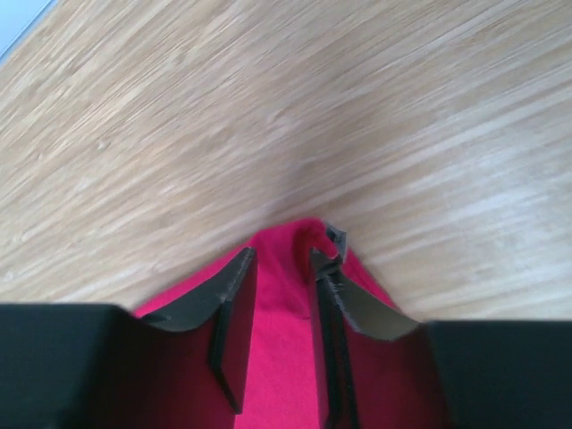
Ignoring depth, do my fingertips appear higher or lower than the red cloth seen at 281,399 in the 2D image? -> higher
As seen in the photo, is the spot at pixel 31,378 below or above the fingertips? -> below
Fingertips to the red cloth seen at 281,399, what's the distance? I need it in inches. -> 3.7
